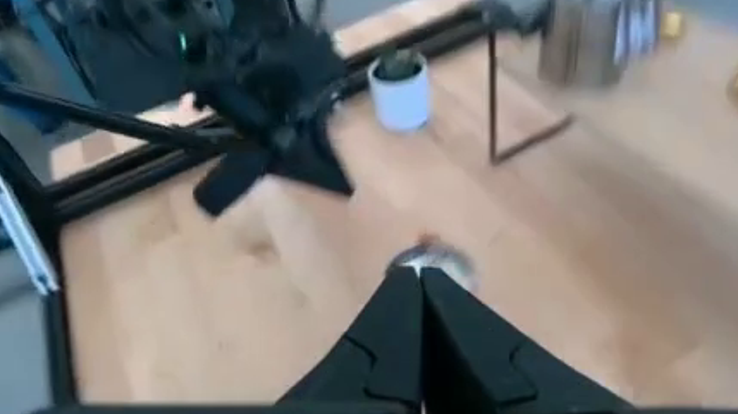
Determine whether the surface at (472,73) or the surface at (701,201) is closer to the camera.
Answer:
surface at (701,201)
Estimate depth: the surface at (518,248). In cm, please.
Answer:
58.0
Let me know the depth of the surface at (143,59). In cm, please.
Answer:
33.7
